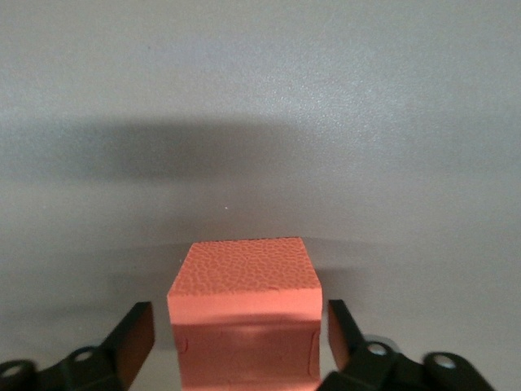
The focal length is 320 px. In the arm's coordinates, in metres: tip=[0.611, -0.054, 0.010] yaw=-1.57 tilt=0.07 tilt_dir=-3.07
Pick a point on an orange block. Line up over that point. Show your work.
Orange block: at (244, 293)
Spot straight below the gripper: (241, 311)
Error right in the picture ≈ 0.004 m
Error up in the picture ≈ 0.030 m
Picture right, in the arm's axes = (cos(yaw), sin(yaw)) = (cos(-1.57), sin(-1.57)) = (0.001, -1.000)
Picture up, in the arm's axes = (-sin(yaw), cos(yaw)) = (1.000, 0.001)
Move = error right × picture right + error up × picture up = 0.004 × (0.001, -1.000) + 0.030 × (1.000, 0.001) = (0.030, -0.004) m
Goal = tip + move = (0.611, -0.054) + (0.030, -0.004) = (0.641, -0.058) m
Length of the move = √(0.030² + (-0.004)²) = 0.030 m
Lined up to begin with (within 0.02 m)? 0.030 ≥ 0.02, so no
